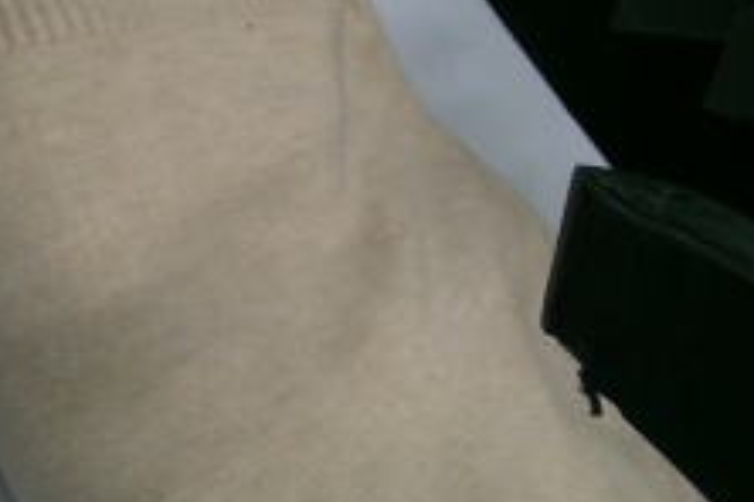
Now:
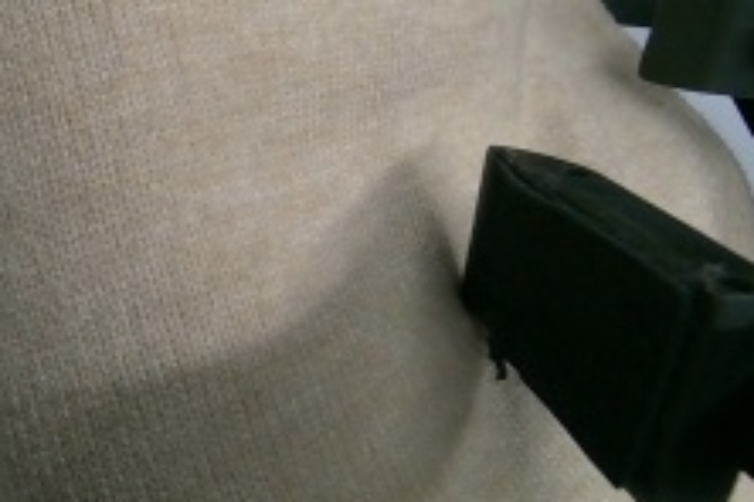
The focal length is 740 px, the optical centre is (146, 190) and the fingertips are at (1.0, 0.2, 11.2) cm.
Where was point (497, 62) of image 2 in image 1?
[310, 179]
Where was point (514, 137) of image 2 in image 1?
[340, 221]
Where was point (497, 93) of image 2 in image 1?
[315, 197]
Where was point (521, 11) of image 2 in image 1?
[332, 140]
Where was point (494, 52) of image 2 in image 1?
[305, 173]
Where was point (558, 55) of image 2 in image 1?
[385, 158]
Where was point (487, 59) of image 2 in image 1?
[299, 178]
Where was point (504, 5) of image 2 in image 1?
[309, 142]
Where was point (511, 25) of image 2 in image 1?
[319, 153]
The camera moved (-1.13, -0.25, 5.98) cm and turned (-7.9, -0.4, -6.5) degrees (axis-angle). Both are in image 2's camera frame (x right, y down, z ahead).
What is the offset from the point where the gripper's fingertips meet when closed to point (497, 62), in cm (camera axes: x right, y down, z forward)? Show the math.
Same point in image 1: (310, 179)
Lens distortion: small
With the camera's turn undone = (310, 179) rotated by (7.9, 0.4, 6.5) degrees = (323, 95)
Shift in x = 323 − 497 = -174 px
Pixels from centre = 323 − 146 = 177 px
Depth = (focal length × move right − pixels from centre × move ahead) ÷ shift = (740 × (-1.13) − 177 × 5.98) ÷ (-174) = (-836.2 − 1058.46) ÷ (-174) = -1894.66 ÷ (-174) = 10.9 cm
Right of the camera = (x − centre x) × depth ÷ focal length = (497 − 146) × 10.9 ÷ 740 = 5.2 cm
Down from the camera = (y − centre y) × depth ÷ focal length = (62 − 190) × 10.9 ÷ 740 = -1.9 cm
Offset = (right, down, depth) − fingertips = (5.2, -1.9, 10.9) − (1.0, 0.2, 11.2) = (4.2, -2.1, -0.3) cm
If I closed now, would that point be between the fingertips? no
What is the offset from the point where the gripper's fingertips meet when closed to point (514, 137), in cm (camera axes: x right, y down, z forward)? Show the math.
Same point in image 1: (340, 221)
Lens distortion: small
With the camera's turn undone = (340, 221) rotated by (7.9, 0.4, 6.5) degrees = (347, 141)
Shift in x = 347 − 514 = -167 px
Pixels from centre = 347 − 146 = 201 px
Depth = (focal length × move right − pixels from centre × move ahead) ÷ shift = (740 × (-1.13) − 201 × 5.98) ÷ (-167) = (-836.2 − 1201.98) ÷ (-167) = -2038.18 ÷ (-167) = 12.2 cm
Right of the camera = (x − centre x) × depth ÷ focal length = (514 − 146) × 12.2 ÷ 740 = 6.1 cm
Down from the camera = (y − centre y) × depth ÷ focal length = (137 − 190) × 12.2 ÷ 740 = -0.9 cm
Offset = (right, down, depth) − fingertips = (6.1, -0.9, 12.2) − (1.0, 0.2, 11.2) = (5.1, -1.1, 1.0) cm
If I closed now, would that point be between the fingertips? no
